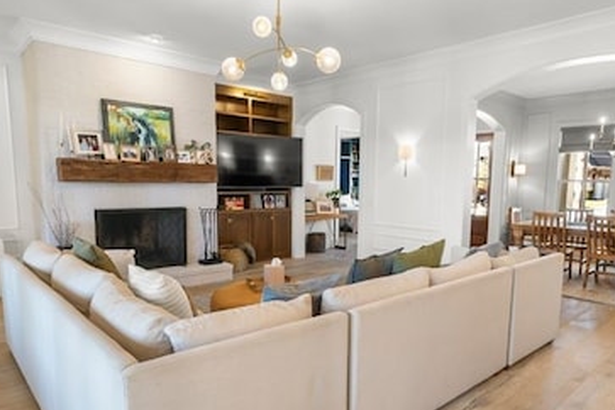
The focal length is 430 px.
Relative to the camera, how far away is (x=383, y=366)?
2.01 metres

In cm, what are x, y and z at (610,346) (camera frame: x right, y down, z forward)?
(246, 115, 331)

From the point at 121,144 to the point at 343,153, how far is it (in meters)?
5.65

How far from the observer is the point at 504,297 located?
109 inches

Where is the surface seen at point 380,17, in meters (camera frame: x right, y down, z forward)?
(0.70, -1.74, 4.11)

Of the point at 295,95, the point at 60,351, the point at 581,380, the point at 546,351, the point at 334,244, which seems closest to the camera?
the point at 60,351

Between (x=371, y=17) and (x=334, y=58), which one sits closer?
(x=334, y=58)

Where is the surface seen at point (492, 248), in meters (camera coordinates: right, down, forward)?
(1.41, 0.34, 3.20)

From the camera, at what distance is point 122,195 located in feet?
17.0

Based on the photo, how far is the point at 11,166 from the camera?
5.01 m

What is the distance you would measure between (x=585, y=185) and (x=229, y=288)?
7.15m

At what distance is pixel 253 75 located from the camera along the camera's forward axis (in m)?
6.49

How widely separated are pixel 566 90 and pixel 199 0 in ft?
20.4

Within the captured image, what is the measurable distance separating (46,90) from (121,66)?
834 millimetres

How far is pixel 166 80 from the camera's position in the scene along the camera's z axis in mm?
5446

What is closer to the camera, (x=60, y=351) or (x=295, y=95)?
(x=60, y=351)

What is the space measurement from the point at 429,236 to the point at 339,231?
3.67 m

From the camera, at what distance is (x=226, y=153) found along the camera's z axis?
631 cm

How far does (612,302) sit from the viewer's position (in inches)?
178

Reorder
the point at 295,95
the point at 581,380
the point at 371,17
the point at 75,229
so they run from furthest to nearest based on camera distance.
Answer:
1. the point at 295,95
2. the point at 75,229
3. the point at 371,17
4. the point at 581,380

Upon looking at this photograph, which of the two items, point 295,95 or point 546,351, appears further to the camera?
point 295,95

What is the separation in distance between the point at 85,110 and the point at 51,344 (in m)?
3.51

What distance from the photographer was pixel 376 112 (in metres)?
5.86
